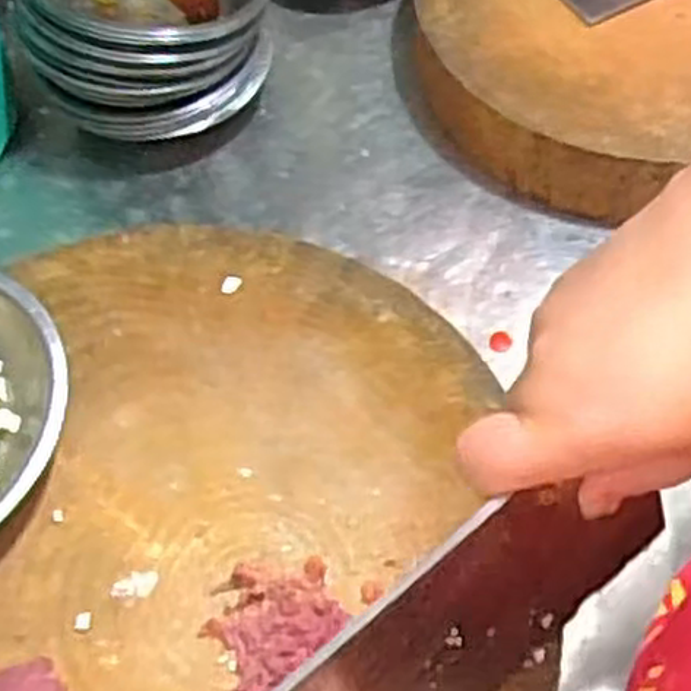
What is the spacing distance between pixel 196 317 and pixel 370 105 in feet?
0.926

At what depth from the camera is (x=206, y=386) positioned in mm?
530

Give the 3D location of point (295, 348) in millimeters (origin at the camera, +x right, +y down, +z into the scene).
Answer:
(-25, 0, 532)

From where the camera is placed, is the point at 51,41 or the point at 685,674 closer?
the point at 685,674

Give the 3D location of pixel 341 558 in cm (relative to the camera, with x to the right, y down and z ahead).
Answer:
(-0.1, 9.5, 47.6)

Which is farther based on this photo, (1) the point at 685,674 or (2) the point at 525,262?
(2) the point at 525,262

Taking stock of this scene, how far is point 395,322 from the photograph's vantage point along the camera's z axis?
1.737 feet

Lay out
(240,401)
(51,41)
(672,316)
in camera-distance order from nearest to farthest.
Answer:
(672,316), (240,401), (51,41)

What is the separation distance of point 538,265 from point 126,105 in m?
0.301

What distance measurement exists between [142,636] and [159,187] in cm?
35.4

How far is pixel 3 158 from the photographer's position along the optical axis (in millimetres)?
740

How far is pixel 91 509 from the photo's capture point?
1.642 ft

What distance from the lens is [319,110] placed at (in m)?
0.760

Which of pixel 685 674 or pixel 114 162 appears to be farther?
pixel 114 162

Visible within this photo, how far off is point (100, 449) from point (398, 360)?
155 millimetres

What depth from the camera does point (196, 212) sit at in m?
0.709

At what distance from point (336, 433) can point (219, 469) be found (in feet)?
0.194

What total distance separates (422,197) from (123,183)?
0.220 m

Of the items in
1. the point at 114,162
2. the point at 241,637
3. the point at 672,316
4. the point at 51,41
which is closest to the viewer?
the point at 672,316

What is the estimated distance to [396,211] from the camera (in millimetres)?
698

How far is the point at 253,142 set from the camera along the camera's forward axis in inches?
29.11

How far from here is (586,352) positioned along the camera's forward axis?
0.284m

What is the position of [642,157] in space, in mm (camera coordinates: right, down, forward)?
(189, -120, 617)
